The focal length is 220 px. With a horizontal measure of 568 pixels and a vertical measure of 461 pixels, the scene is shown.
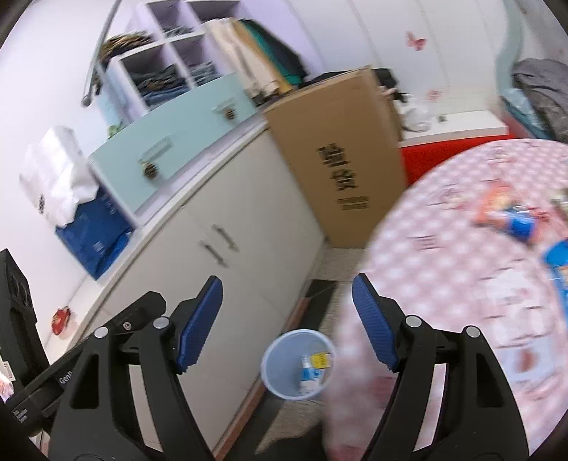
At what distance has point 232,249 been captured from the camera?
752mm

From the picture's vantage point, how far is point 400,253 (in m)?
0.213

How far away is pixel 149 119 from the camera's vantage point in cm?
57.9

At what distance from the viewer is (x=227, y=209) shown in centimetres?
74.0

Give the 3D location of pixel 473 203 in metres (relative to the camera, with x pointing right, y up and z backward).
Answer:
(0.225, 0.028, -0.194)

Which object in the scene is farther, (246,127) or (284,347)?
(246,127)

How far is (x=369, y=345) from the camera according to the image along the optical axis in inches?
6.38

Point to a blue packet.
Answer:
[562, 264]

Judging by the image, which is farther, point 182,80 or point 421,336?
point 182,80

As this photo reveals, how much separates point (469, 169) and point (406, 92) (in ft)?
3.917

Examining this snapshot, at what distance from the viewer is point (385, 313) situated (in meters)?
0.083

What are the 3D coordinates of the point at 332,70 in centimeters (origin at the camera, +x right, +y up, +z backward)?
(30.5, 100.0, -112.3)

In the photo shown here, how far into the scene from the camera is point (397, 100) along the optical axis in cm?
95.8

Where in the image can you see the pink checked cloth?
[449,268]

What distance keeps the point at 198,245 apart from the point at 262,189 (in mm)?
352

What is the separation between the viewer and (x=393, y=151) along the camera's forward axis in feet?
2.388

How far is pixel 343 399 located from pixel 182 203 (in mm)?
622

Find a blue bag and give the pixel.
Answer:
(93, 239)

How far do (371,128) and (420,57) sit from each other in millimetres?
803

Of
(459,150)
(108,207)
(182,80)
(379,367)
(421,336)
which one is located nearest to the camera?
(421,336)
